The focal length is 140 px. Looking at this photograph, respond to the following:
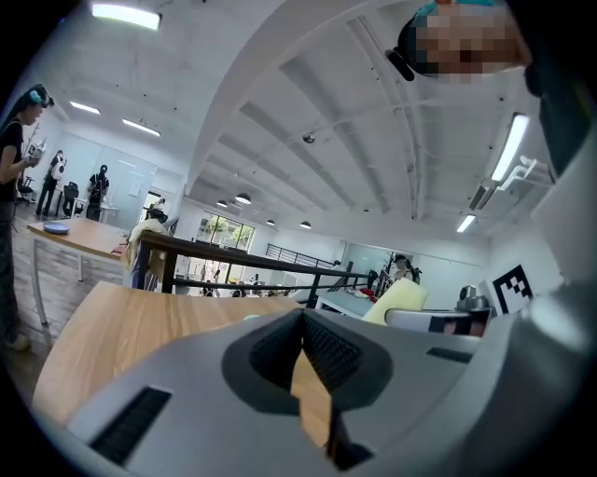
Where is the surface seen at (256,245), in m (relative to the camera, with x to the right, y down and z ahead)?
(-1.855, 0.295, 6.163)

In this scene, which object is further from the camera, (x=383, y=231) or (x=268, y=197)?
(x=268, y=197)

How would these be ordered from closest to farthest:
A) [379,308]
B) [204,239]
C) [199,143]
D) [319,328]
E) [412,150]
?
[319,328], [379,308], [199,143], [412,150], [204,239]

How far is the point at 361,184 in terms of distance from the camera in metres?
3.958

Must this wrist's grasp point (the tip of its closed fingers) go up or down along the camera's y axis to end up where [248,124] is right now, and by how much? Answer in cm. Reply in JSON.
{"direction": "up", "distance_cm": 273.1}

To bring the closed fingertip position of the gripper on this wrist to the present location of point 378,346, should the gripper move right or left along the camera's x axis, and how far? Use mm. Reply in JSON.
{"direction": "right", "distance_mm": 27}

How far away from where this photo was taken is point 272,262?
108.6 centimetres

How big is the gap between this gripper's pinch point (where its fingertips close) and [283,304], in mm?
896

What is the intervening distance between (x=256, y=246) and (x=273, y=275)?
168.8cm

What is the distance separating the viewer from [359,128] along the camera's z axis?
209.2 centimetres

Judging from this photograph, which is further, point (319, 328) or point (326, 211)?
point (326, 211)

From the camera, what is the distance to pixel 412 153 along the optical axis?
6.028 ft

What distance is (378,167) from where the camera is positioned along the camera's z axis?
294.6 centimetres

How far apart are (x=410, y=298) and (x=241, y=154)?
15.074ft

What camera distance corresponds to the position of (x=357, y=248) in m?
5.651

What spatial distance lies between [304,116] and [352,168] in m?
1.796

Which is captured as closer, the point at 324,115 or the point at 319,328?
the point at 319,328

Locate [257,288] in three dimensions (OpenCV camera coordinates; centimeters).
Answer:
(-31.5, 38.7, 104.2)

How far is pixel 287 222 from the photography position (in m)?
6.604

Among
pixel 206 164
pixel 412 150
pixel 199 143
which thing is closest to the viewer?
pixel 199 143

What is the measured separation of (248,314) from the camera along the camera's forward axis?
25.11 inches

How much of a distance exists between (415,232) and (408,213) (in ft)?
2.391

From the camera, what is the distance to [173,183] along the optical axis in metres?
3.390

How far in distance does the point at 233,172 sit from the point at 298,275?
16.682 ft

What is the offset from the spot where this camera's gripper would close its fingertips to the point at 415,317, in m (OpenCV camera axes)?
(0.130, 0.039, 0.014)

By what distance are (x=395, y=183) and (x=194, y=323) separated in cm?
453.5

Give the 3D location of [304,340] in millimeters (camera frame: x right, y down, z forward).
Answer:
(5, 77, 92)
